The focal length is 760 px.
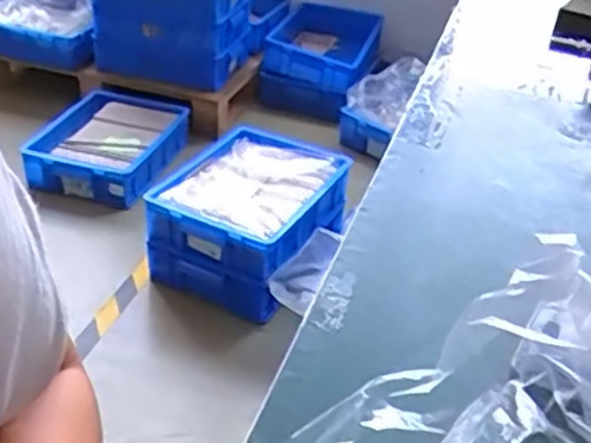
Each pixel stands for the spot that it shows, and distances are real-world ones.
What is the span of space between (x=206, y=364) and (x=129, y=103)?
3.335 ft

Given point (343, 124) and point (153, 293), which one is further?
point (343, 124)

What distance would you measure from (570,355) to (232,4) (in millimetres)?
2199

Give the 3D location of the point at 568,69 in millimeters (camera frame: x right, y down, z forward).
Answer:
(403, -224, 1135)

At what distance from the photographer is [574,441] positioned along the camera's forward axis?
0.929 ft

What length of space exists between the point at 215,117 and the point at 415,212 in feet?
5.849

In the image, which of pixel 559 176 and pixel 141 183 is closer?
pixel 559 176

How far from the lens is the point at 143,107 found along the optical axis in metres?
2.217

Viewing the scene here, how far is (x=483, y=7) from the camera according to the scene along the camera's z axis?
4.371ft

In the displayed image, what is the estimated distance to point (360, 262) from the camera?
1.665ft

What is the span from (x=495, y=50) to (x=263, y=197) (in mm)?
572

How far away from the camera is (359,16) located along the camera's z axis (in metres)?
2.784

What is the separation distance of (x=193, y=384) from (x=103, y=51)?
127.7 centimetres

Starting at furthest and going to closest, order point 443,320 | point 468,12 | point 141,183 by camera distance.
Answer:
1. point 141,183
2. point 468,12
3. point 443,320

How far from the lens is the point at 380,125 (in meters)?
2.250

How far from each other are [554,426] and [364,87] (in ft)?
7.019

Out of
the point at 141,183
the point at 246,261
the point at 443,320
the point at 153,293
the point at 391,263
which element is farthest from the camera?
the point at 141,183

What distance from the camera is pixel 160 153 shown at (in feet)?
7.025

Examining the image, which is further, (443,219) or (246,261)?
(246,261)

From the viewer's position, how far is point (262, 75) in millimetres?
2595

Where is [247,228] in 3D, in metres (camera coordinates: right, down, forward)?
(-0.098, 0.013, 1.531)

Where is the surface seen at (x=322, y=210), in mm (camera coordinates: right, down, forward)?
(63, -27, 1798)

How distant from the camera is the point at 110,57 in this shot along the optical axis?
2329 mm
